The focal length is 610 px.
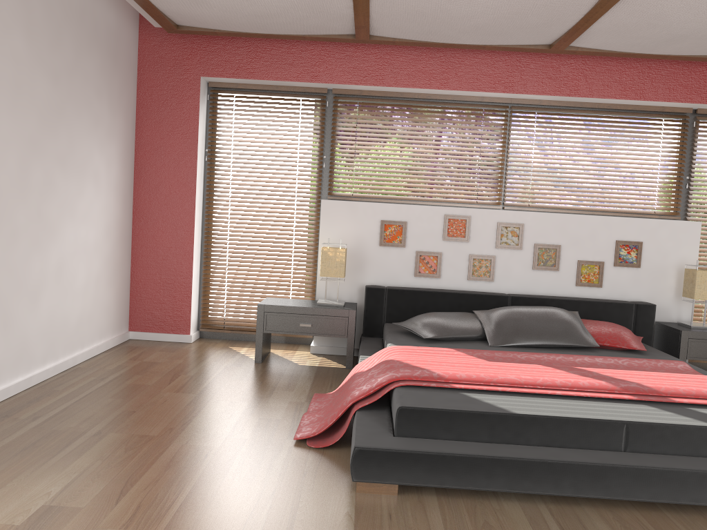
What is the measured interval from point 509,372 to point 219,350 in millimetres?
2473

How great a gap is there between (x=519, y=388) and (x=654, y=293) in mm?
2490

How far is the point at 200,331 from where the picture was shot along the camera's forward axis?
16.8ft

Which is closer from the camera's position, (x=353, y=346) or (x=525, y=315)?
(x=525, y=315)

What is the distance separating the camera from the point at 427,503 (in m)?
2.31

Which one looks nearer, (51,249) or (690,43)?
(51,249)

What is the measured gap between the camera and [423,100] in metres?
4.95

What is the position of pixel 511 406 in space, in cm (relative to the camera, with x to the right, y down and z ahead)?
(66, 59, 257)

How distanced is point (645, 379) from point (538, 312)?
111 cm

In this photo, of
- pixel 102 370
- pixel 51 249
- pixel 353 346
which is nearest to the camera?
pixel 51 249

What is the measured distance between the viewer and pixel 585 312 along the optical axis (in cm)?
453

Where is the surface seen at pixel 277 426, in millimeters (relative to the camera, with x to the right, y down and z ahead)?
(-381, 809, 3058)

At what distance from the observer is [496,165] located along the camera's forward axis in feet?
16.2

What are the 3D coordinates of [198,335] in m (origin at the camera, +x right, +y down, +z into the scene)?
(-1.29, 0.59, 5.09)

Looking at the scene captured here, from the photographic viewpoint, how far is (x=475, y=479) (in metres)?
2.32

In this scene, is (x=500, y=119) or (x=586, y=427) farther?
(x=500, y=119)

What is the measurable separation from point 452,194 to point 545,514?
309cm

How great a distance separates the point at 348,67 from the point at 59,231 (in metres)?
2.42

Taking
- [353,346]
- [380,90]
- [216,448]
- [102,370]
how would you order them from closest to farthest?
[216,448]
[102,370]
[353,346]
[380,90]

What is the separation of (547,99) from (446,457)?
3444mm

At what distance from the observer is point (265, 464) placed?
8.49 ft

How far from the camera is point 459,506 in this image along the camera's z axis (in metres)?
2.30

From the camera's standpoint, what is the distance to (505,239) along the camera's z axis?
4694mm
